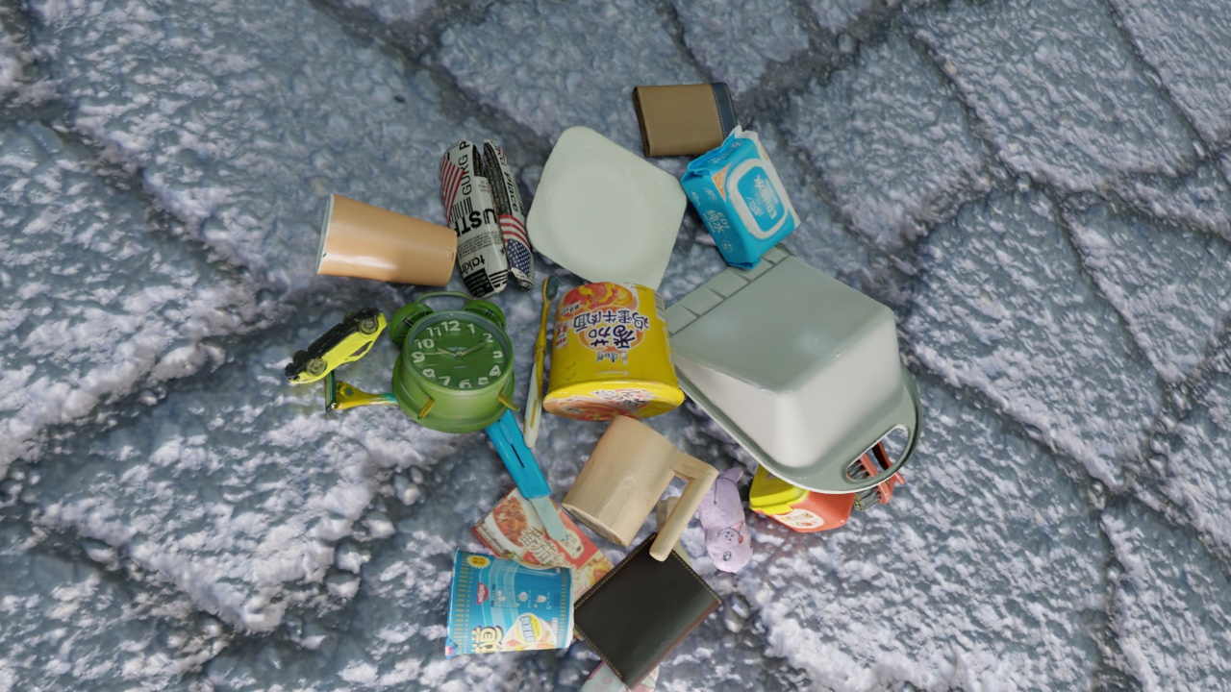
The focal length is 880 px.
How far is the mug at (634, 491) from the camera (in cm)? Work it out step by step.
Edge pixels: (586, 461), (688, 523)
Actual size ≈ 11.7 cm
Size in pixels = √((688 − 586)² + (523 − 461)²) = 119 px
Distance from the camera = focal length × actual size ÷ size in pixels = 880 × 11.7 ÷ 119 = 86.5 cm
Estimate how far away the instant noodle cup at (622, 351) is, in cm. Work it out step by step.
Edge pixels: (543, 398), (684, 397)
Actual size ≈ 14.0 cm
Size in pixels = √((684 − 543)² + (398 − 397)²) = 141 px
Distance from the camera = focal length × actual size ÷ size in pixels = 880 × 14.0 ÷ 141 = 87.4 cm
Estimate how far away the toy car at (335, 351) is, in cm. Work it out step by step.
Edge pixels: (289, 382), (384, 314)
Actual size ≈ 10.9 cm
Size in pixels = √((384 − 289)² + (382 − 314)²) = 117 px
Distance from the camera = focal length × actual size ÷ size in pixels = 880 × 10.9 ÷ 117 = 82.0 cm
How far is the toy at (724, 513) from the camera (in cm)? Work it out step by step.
Edge pixels: (721, 472), (733, 573)
Actual size ≈ 10.6 cm
Size in pixels = √((733 − 721)² + (573 − 472)²) = 102 px
Distance from the camera = focal length × actual size ÷ size in pixels = 880 × 10.6 ÷ 102 = 91.5 cm
